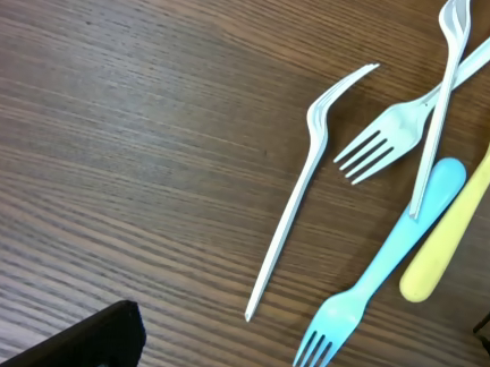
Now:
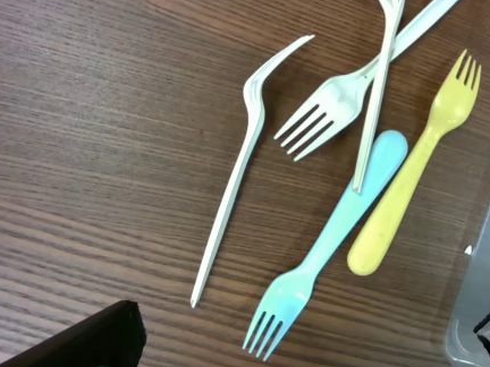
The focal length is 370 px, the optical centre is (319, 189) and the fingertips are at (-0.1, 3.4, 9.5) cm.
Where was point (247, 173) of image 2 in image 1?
[306, 194]
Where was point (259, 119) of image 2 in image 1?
[321, 143]
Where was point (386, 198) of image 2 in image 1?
[441, 226]
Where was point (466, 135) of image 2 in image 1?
out of view
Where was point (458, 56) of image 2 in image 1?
out of view
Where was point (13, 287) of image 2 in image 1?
[88, 288]
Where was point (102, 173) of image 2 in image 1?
[173, 188]
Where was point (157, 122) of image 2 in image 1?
[225, 142]
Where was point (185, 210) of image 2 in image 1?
[246, 226]
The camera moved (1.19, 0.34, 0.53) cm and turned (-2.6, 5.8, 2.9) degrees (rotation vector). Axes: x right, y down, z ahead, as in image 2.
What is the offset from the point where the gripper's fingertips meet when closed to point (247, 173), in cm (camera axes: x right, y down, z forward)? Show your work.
Match in image 1: (306, 194)
Lens distortion: small
With the camera's turn undone = (306, 194) rotated by (2.6, -5.8, -2.9) degrees = (268, 179)
Parallax in x = 268 - 247 = 21 px
Pixels from centre = 268 - 319 = -51 px
Depth = (focal length · move right - pixels from centre · move ahead) / parallax = (370 · 1.19 - (-51) · 0.53) / 21 = (440.3 - (-27.03)) / 21 = 467.33 / 21 = 22.3 cm
Right of the camera = (x - centre x) · depth / focal length = (247 - 319) · 22.3 / 370 = -4.3 cm
Down from the camera = (y - centre y) · depth / focal length = (173 - 189) · 22.3 / 370 = -1.0 cm
From the fingertips = (right, down, depth) - fingertips = (-4.3, -1.0, 22.3) - (-0.1, 3.4, 9.5) = (-4.2, -4.4, 12.8) cm
Would the fingertips close on that exact spot? no
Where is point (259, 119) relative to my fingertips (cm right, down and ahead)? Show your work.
Match in image 1: (321, 143)
Lens distortion: small
With the camera's turn undone = (321, 143) rotated by (2.6, -5.8, -2.9) degrees = (281, 126)
Parallax in x = 281 - 259 = 22 px
Pixels from centre = 281 - 319 = -38 px
Depth = (focal length · move right - pixels from centre · move ahead) / parallax = (370 · 1.19 - (-38) · 0.53) / 22 = (440.3 - (-20.14)) / 22 = 460.44 / 22 = 20.9 cm
Right of the camera = (x - centre x) · depth / focal length = (259 - 319) · 20.9 / 370 = -3.4 cm
Down from the camera = (y - centre y) · depth / focal length = (119 - 189) · 20.9 / 370 = -4.0 cm
From the fingertips = (right, down, depth) - fingertips = (-3.4, -4.0, 20.9) - (-0.1, 3.4, 9.5) = (-3.3, -7.4, 11.4) cm
Would the fingertips close on that exact spot? no
